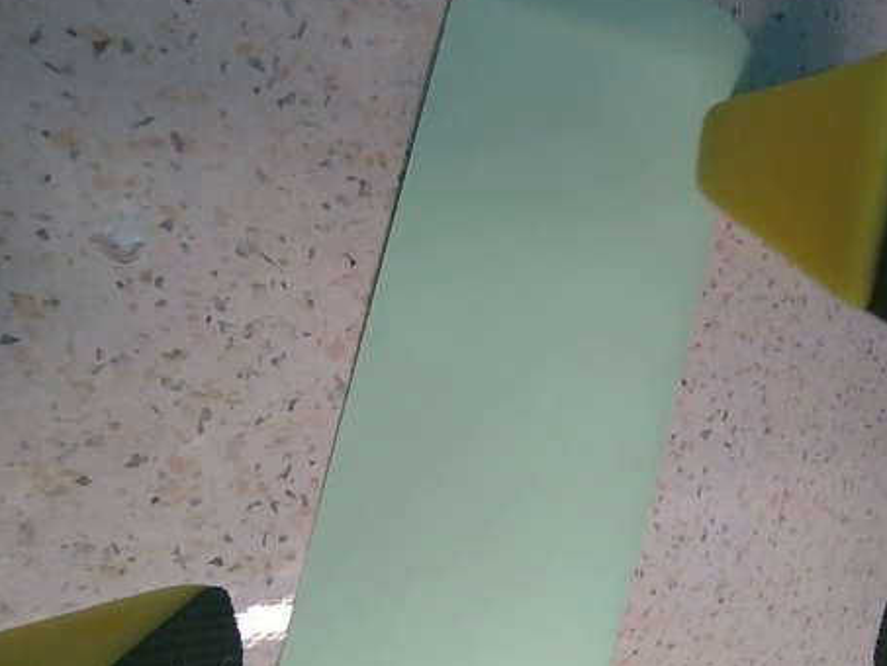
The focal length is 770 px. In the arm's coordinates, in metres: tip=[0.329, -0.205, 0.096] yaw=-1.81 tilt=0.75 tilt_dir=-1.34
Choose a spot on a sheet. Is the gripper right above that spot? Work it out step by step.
Sheet: at (527, 367)
Where the gripper would land: (296, 461)
Error right in the image ≈ 0.060 m
Error up in the image ≈ 0.013 m
Image right, in the arm's axes = (cos(yaw), sin(yaw)) = (cos(-1.81), sin(-1.81)) = (-0.237, -0.972)
Image up, in the arm's axes = (-sin(yaw), cos(yaw)) = (0.972, -0.237)
Move = error right × image right + error up × image up = 0.060 × (-0.237, -0.972) + 0.013 × (0.972, -0.237) = (-0.002, -0.061) m
Target = tip + move = (0.329, -0.205) + (-0.002, -0.061) = (0.327, -0.266) m
Distance to move = √((-0.002)² + (-0.061)²) = 0.061 m
Lined up (within 0.02 m)? 0.061 ≥ 0.02, so no
